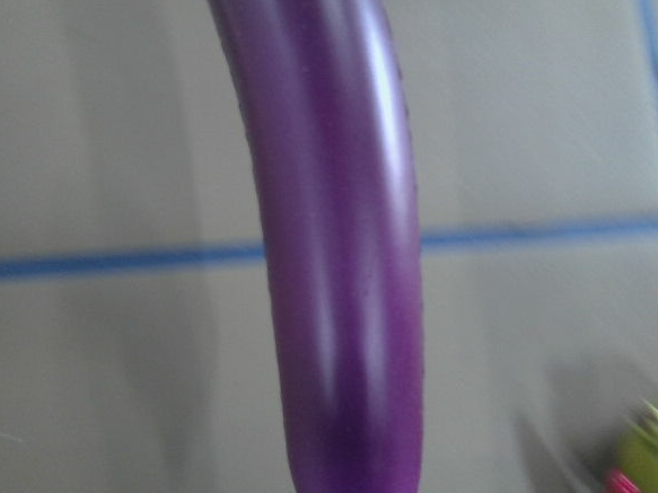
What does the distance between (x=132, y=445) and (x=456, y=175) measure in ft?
0.804

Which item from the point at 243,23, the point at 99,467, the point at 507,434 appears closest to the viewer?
the point at 243,23

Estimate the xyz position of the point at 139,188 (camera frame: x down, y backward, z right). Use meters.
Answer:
(-0.032, -0.293, -0.106)

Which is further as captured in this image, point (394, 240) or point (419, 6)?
point (419, 6)

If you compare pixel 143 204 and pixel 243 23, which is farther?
pixel 143 204

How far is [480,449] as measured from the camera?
0.317m

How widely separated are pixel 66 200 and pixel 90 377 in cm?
9.7

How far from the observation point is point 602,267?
34.5cm

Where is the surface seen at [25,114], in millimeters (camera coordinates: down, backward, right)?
(-73, -285, -167)

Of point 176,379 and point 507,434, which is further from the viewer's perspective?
point 507,434

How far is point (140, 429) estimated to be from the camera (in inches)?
11.13

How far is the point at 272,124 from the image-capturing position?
10.5 centimetres

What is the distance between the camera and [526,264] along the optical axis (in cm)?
33.5

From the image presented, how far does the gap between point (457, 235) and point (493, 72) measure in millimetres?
109

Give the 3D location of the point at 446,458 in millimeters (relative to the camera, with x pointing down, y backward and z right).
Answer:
(126, -313, 70)

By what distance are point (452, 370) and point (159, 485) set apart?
0.587ft

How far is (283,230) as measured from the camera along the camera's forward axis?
10.9cm

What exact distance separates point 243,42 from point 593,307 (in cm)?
31.3

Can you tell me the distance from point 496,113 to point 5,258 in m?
0.301

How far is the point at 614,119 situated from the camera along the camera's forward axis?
0.354 meters

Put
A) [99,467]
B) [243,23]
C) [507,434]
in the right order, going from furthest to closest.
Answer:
1. [507,434]
2. [99,467]
3. [243,23]

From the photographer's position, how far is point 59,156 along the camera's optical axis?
28.6 centimetres

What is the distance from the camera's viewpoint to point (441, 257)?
326 mm
